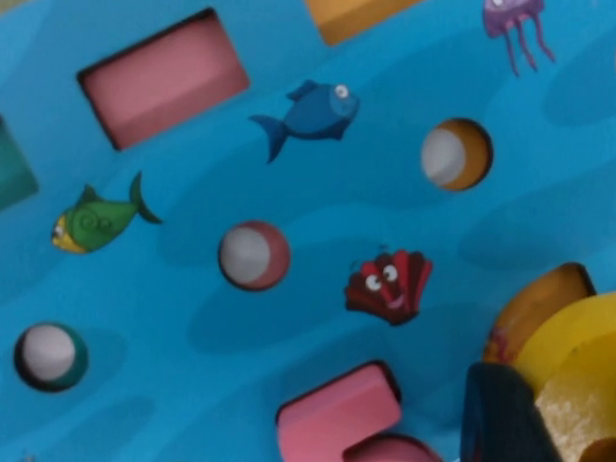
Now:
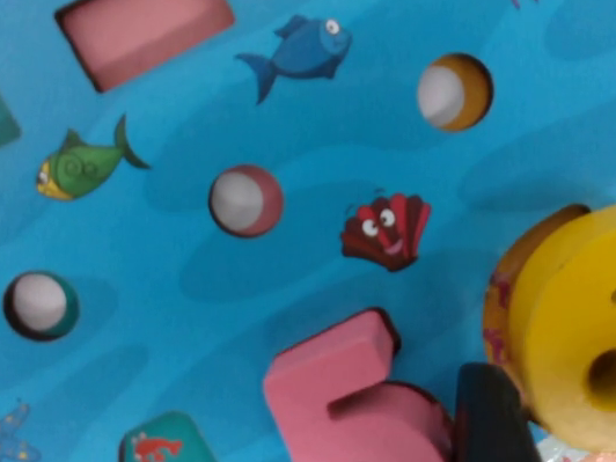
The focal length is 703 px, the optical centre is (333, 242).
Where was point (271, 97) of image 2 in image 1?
[281, 157]
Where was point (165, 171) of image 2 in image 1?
[177, 226]
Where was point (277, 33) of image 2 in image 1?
[289, 96]
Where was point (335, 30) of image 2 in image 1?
[344, 94]
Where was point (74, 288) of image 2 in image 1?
[84, 340]
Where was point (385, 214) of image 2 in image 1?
[387, 270]
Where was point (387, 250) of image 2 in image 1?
[389, 305]
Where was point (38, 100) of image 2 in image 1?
[57, 156]
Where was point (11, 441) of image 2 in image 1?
out of view
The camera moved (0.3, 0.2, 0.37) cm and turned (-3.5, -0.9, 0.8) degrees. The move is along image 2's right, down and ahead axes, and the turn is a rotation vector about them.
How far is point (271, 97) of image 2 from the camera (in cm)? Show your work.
In image 1: (281, 157)
Lens distortion: small
Without the rotation = (281, 157) rotated by (3.5, 0.9, -0.8) degrees = (290, 114)
Shift in x = 290 - 271 = 19 px
Pixels from centre = 290 - 333 = -43 px
Depth = (focal length × move right - pixels from centre × move ahead) / shift = (703 × 0.3 - (-43) × 0.37) / 19 = (210.9 - (-15.91)) / 19 = 226.81 / 19 = 11.9 cm
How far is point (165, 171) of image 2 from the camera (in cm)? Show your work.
In image 1: (177, 226)
Lens distortion: small
Without the rotation = (177, 226) rotated by (3.5, 0.9, -0.8) degrees = (188, 185)
Shift in x = 188 - 165 = 23 px
Pixels from centre = 188 - 333 = -145 px
Depth = (focal length × move right - pixels from centre × move ahead) / shift = (703 × 0.3 - (-145) × 0.37) / 23 = (210.9 - (-53.65)) / 23 = 264.55 / 23 = 11.5 cm
